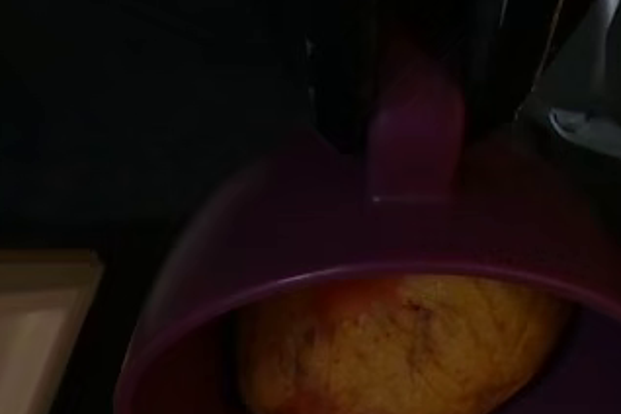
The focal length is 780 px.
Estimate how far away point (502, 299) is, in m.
0.126
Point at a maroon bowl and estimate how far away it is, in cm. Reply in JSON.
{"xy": [450, 231], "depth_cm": 9.0}
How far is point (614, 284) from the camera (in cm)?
9.9
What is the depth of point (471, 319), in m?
0.126
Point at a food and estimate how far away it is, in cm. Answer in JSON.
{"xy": [364, 372], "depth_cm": 13.1}
